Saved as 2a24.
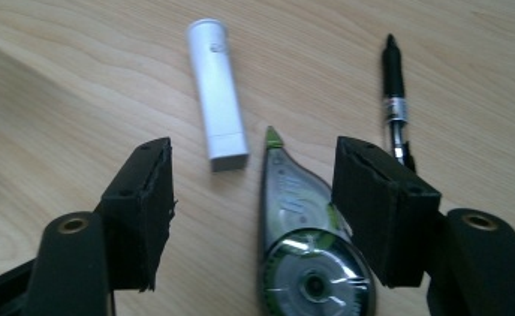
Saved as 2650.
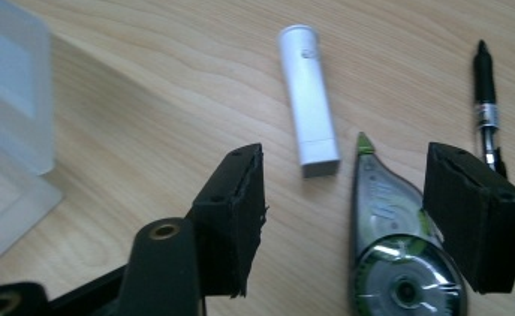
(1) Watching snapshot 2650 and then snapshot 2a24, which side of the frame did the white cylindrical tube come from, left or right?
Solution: right
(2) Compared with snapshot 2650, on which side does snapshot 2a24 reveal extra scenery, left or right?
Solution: right
